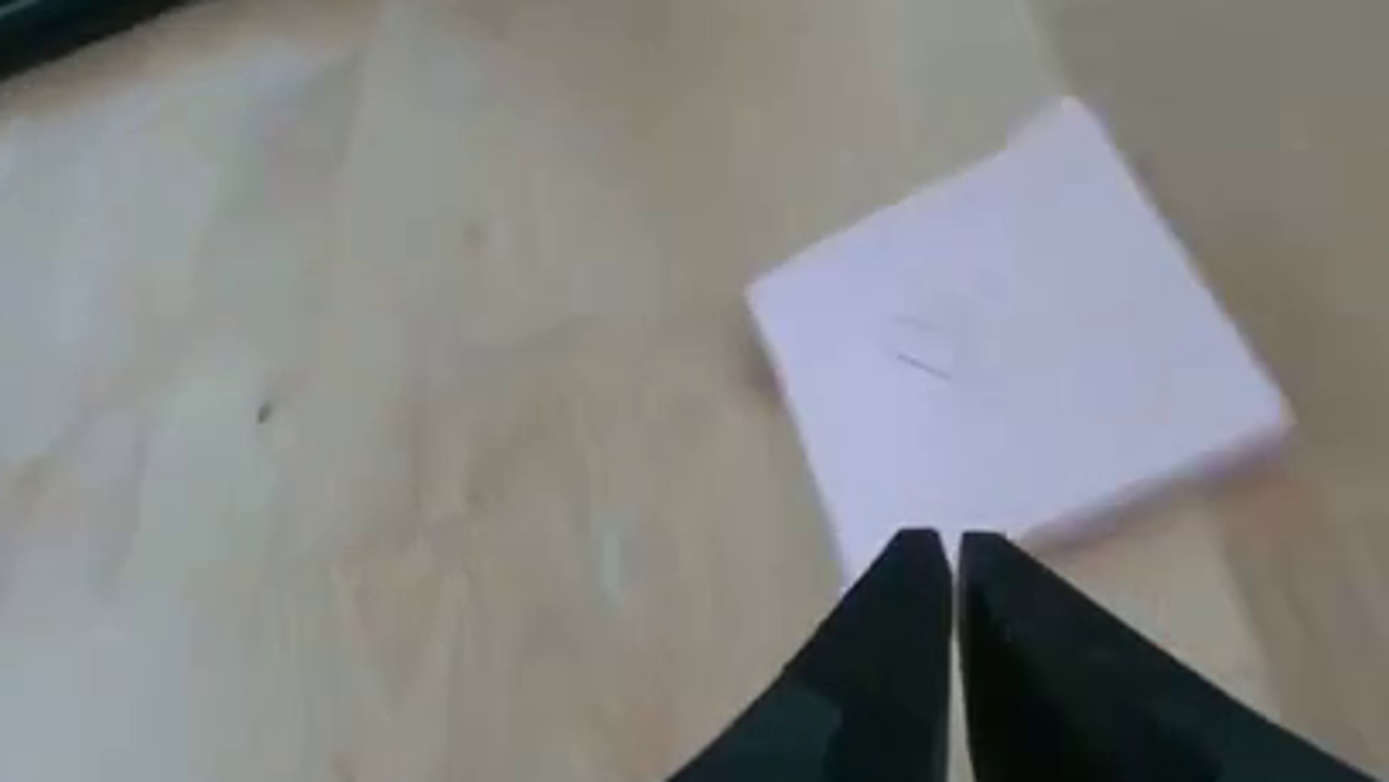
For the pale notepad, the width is 7.4 centimetres.
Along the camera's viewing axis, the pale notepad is 18.9 centimetres out.
